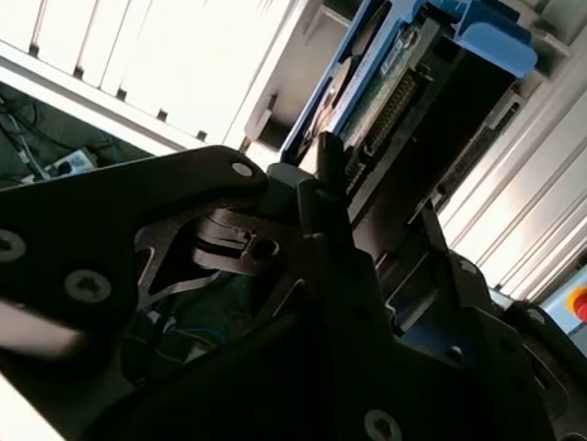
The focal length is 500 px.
depth of point (444, 267) (cm)	12.2
sensor-to-point (273, 92) distance (cm)	44.9
Euclidean distance point (537, 221) to point (548, 181) (cm)	4.6
point (423, 268) → point (273, 92) length (cm)	34.9
